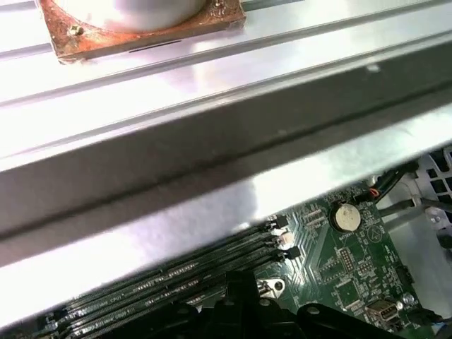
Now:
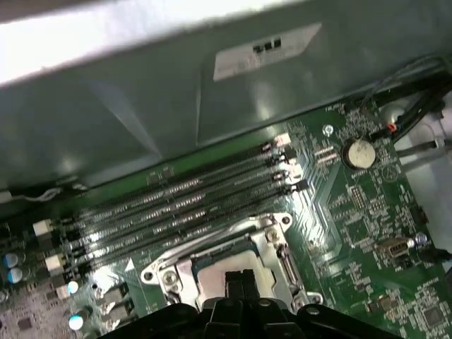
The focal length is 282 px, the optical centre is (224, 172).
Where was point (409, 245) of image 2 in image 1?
[399, 308]
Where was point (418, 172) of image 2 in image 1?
[399, 230]
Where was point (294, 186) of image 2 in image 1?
[286, 252]
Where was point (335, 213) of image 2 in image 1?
[325, 276]
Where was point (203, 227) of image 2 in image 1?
[197, 296]
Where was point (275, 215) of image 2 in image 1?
[267, 281]
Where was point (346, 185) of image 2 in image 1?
[335, 247]
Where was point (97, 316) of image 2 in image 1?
out of view
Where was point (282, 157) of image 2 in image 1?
[274, 223]
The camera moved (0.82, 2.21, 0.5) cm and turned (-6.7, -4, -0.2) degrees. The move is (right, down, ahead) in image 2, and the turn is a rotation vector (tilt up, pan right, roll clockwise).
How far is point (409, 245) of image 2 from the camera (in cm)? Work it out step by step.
Match in image 1: (399, 308)
Lens distortion: small
With the camera's turn undone = (399, 308) rotated by (6.7, 4, 0.2) degrees = (418, 275)
Shift in y = 275 - 245 = 30 px
Pixels from centre = 275 - 172 = 103 px
Depth = (focal length × move down - pixels from centre × move ahead) / shift = (282 × 2.21 - 103 × 0.5) / 30 = (623.22 - 51.5) / 30 = 571.72 / 30 = 19.1 cm
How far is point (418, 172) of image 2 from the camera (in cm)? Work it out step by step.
Match in image 1: (399, 230)
Lens distortion: small
With the camera's turn undone = (399, 230) rotated by (6.7, 4, 0.2) degrees = (424, 199)
Shift in y = 199 - 172 = 27 px
Pixels from centre = 199 - 172 = 27 px
Depth = (focal length × move down - pixels from centre × move ahead) / shift = (282 × 2.21 - 27 × 0.5) / 27 = (623.22 - 13.5) / 27 = 609.72 / 27 = 22.6 cm
